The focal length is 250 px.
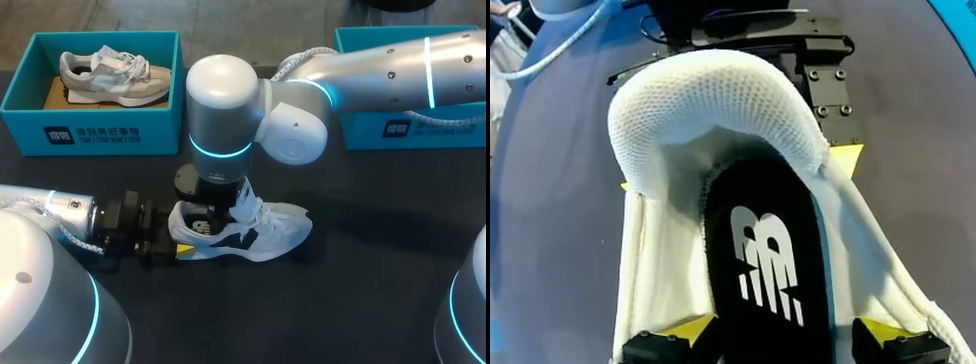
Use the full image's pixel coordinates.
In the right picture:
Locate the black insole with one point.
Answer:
(766,291)

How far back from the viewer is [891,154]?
14.6cm

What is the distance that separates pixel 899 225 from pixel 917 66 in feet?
0.492

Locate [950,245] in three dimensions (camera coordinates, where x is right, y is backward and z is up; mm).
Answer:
(152, -121, -39)

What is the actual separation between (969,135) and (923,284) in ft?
0.448

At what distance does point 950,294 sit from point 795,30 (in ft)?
0.651

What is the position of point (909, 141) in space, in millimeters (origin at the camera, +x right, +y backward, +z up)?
(124, -146, 36)

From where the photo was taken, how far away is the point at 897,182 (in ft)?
0.461

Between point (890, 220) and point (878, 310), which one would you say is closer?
point (878, 310)

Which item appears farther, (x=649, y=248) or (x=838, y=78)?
(x=838, y=78)

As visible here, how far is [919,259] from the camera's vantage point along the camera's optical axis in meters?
0.124

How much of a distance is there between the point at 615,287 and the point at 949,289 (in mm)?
247

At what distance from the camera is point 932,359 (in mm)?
43

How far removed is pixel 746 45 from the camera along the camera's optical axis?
0.112 metres

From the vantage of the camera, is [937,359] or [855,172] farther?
[855,172]

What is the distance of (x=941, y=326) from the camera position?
2.18 inches

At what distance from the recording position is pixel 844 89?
11.1 cm

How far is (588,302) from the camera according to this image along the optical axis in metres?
0.162
